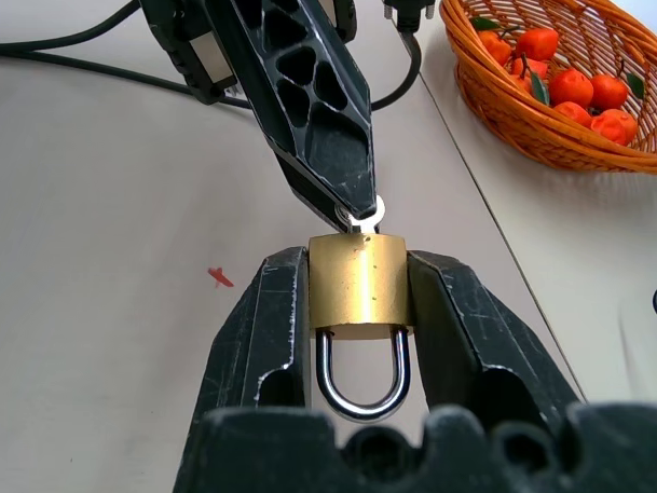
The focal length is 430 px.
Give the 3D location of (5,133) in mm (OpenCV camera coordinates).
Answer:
(-171, -60, 223)

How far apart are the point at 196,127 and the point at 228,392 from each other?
24.0 centimetres

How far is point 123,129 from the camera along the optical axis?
0.250m

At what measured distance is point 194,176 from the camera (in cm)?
25.2

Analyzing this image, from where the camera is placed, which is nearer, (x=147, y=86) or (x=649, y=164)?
(x=147, y=86)

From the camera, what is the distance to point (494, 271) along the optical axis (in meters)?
0.300

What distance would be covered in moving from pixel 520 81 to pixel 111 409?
14.57 inches

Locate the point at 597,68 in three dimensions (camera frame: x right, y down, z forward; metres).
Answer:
(0.283, -0.188, 0.445)

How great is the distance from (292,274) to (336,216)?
0.025m

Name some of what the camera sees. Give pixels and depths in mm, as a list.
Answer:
- brass padlock (358, 279): 95 mm
- key (379, 208): 100 mm
- table (106, 233): 215 mm

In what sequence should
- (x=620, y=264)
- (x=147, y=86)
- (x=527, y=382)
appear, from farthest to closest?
(x=620, y=264) > (x=147, y=86) > (x=527, y=382)

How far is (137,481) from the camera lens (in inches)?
6.66

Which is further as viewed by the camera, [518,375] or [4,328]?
[4,328]

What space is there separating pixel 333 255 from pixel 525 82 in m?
0.334

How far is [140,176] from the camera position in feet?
0.783

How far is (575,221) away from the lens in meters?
0.358

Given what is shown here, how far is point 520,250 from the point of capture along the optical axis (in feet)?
1.041

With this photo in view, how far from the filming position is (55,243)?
204mm
